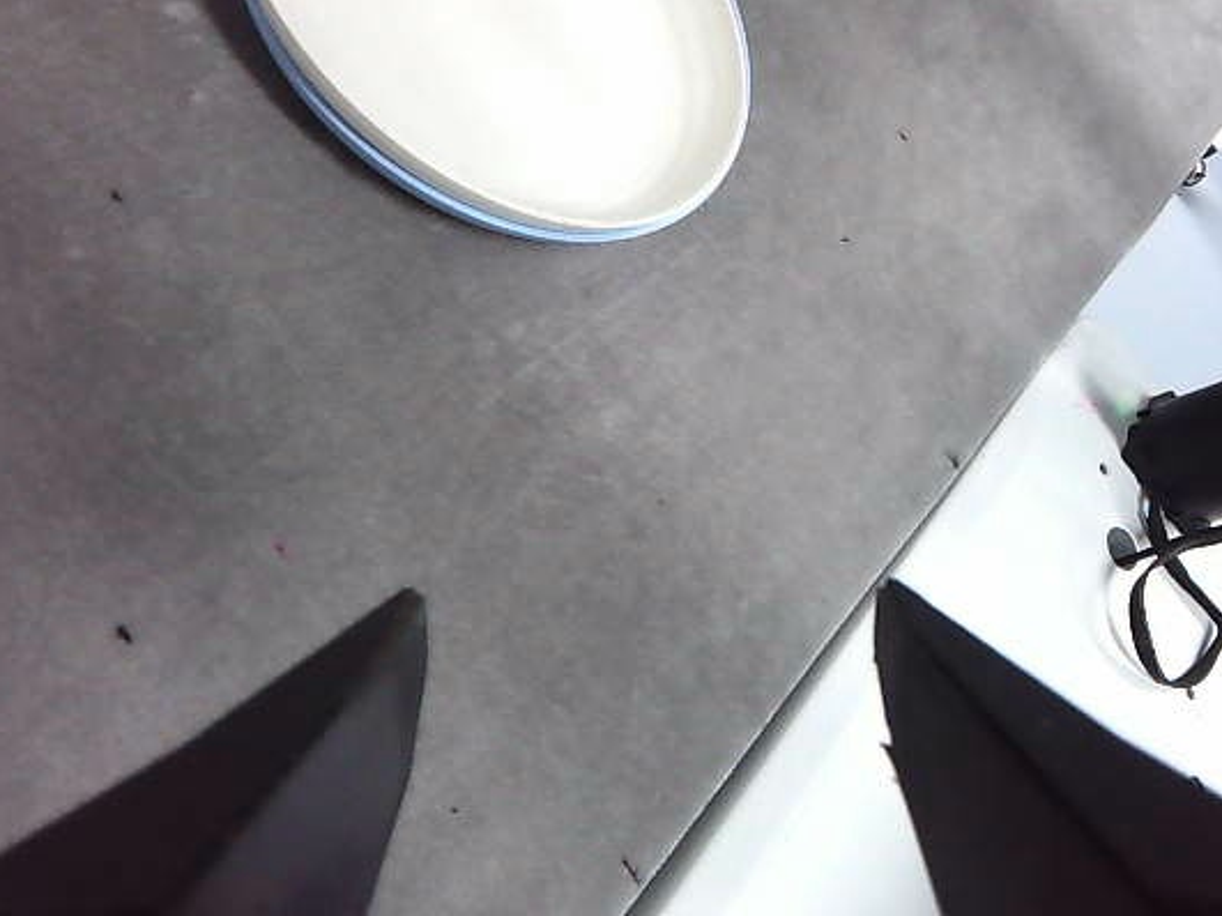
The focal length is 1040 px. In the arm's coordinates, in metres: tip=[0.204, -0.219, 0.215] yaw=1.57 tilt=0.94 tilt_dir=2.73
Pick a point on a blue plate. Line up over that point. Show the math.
Blue plate: pixel (339, 127)
Where the gripper would land: (307, 778)
Error right in the image ≈ -0.024 m, after correcting for the viewing angle (in raw pixels, the point is right of the landing spot)
Error up in the image ≈ 0.185 m
Image right, in the arm's axes = (cos(yaw), sin(yaw)) = (cos(1.57), sin(1.57)) = (0.001, 1.000)
Image up, in the arm's axes = (-sin(yaw), cos(yaw)) = (-1.000, 0.001)
Move = error right × image right + error up × image up = -0.024 × (0.001, 1.000) + 0.185 × (-1.000, 0.001) = (-0.185, -0.024) m
New position = tip + move = (0.204, -0.219) + (-0.185, -0.024) = (0.019, -0.243) m
Distance to move = √((-0.185)² + (-0.024)²) = 0.187 m
Lined up already (within 0.02 m)? 0.187 ≥ 0.02, so no
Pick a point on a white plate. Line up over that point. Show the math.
White plate: pixel (489, 8)
Where the gripper would land: (307, 778)
Error right in the image ≈ 0.023 m
Error up in the image ≈ 0.267 m
Image right, in the arm's axes = (cos(yaw), sin(yaw)) = (cos(1.57), sin(1.57)) = (0.001, 1.000)
Image up, in the arm's axes = (-sin(yaw), cos(yaw)) = (-1.000, 0.001)
Move = error right × image right + error up × image up = 0.023 × (0.001, 1.000) + 0.267 × (-1.000, 0.001) = (-0.267, 0.023) m
New position = tip + move = (0.204, -0.219) + (-0.267, 0.023) = (-0.063, -0.196) m
Distance to move = √((-0.267)² + 0.023²) = 0.268 m
Lined up already (within 0.02 m)? 0.268 ≥ 0.02, so no
